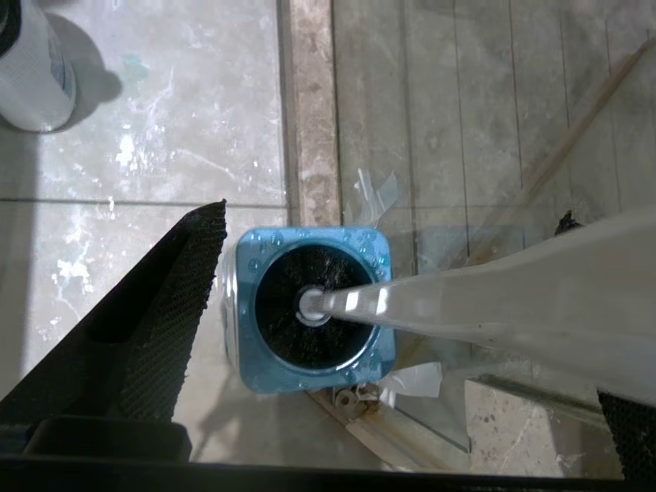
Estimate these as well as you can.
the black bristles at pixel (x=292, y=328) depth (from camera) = 28.0 centimeters
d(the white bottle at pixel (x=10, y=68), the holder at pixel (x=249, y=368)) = 24.7 centimeters
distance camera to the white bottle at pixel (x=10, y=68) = 29.0 centimeters
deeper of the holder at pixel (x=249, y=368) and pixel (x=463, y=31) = Pixel (x=463, y=31)
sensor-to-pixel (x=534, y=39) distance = 55.3 centimeters
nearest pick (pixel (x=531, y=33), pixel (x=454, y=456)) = Pixel (x=454, y=456)
